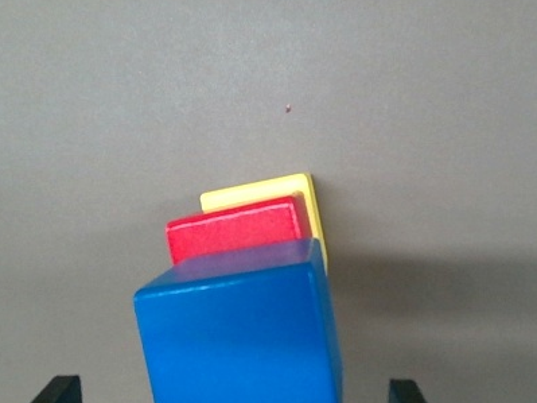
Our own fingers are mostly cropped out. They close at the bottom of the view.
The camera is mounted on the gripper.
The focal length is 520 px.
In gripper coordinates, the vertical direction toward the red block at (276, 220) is up.
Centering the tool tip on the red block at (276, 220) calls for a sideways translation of 1.1 centimeters right.
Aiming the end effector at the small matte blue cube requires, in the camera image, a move up.
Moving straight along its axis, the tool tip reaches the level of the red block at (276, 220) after 2.5 centimeters.
